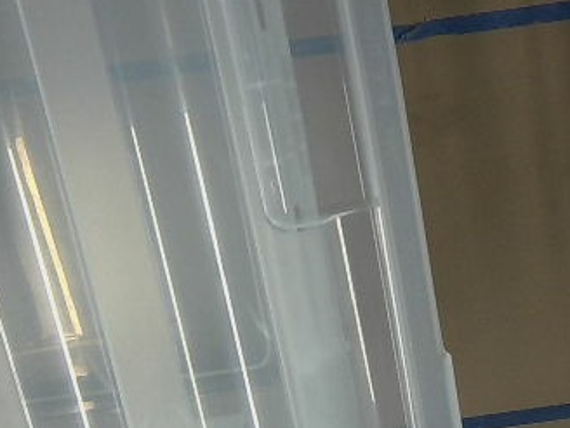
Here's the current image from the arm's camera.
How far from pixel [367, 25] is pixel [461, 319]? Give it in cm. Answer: Approx. 25.4 cm.
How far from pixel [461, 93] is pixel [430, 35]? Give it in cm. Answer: Approx. 3.6 cm.
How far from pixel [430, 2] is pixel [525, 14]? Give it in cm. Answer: Approx. 5.3 cm.
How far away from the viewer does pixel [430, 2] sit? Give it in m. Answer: Approx. 0.437 m.
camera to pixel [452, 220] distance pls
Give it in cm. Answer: Approx. 46.1 cm.
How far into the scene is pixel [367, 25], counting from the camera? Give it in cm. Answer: Approx. 26.6 cm.
